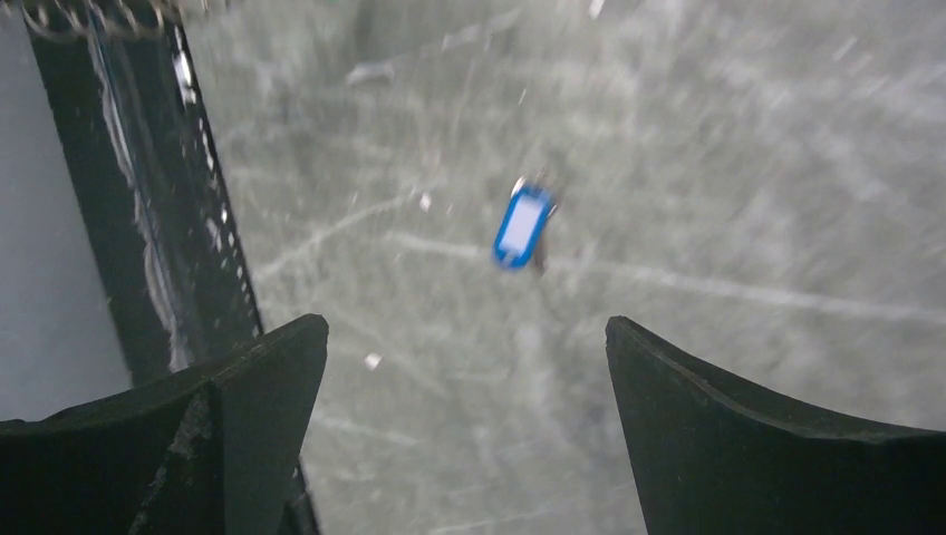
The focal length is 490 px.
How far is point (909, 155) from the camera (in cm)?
23.2
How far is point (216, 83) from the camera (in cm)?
31.6
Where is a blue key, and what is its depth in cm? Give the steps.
Location: (530, 208)
Opposite edges: (504, 266), (539, 187)
Apparent size = √((539 - 504)² + (266 - 187)²) = 86 px
True size ≈ 4.9 cm
Depth = focal length × true size / apparent size = 490 × 4.9 / 86 = 27.9 cm
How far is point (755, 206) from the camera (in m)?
0.25
